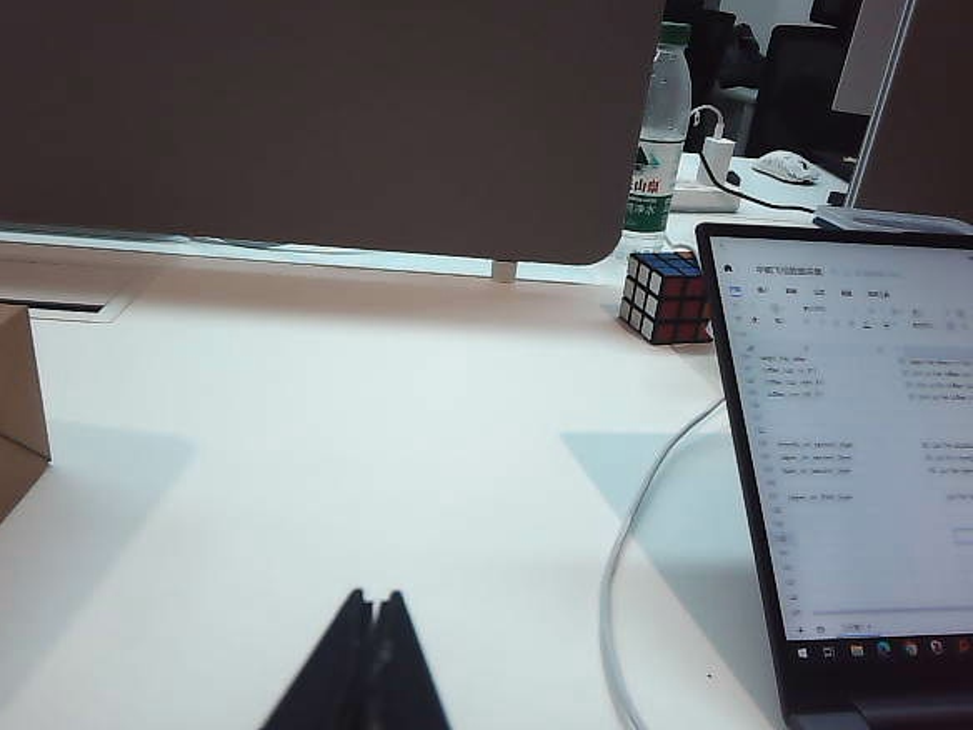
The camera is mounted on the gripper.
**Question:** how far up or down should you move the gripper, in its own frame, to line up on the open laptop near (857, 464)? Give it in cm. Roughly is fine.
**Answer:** Move 13 cm down.

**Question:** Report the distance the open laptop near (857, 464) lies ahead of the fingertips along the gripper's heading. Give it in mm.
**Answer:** Roughly 175 mm.

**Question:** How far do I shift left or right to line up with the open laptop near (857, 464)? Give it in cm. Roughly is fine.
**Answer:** Just about 17 cm to the right.

